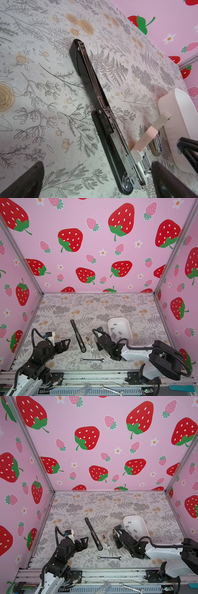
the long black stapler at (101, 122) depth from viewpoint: 8.0 inches.
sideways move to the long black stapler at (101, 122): Right by 0.3 inches.
